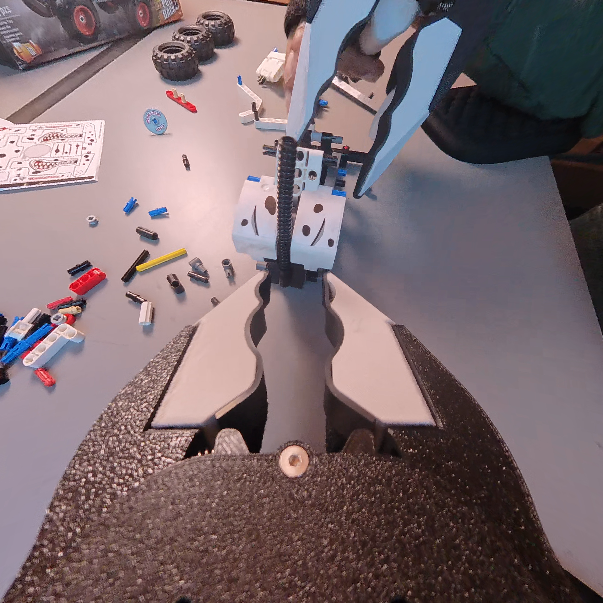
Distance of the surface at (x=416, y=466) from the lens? Around 5.5 cm.
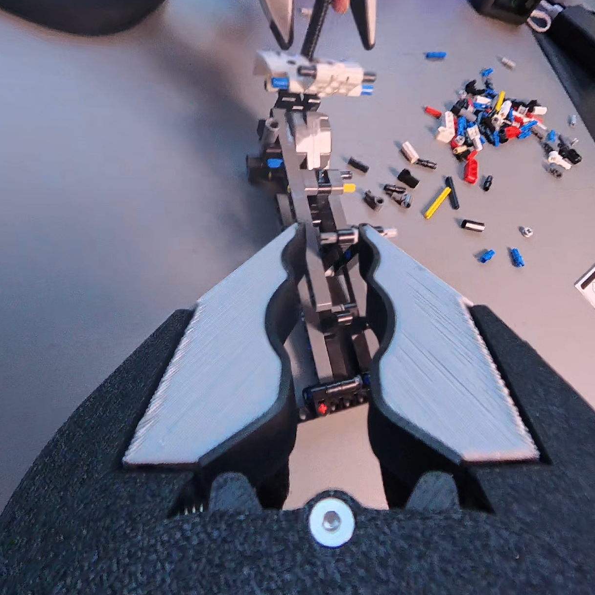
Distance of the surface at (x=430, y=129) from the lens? Around 32.6 cm.
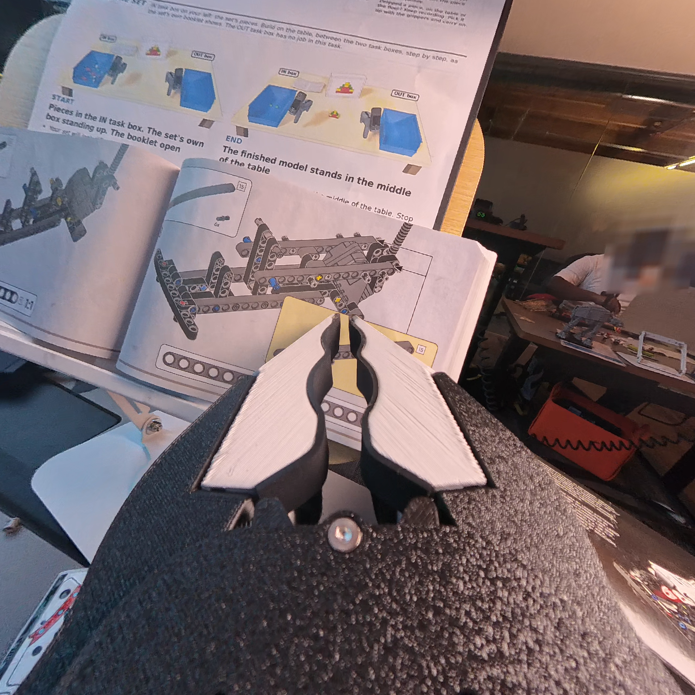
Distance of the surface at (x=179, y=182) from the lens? Around 16.7 cm.
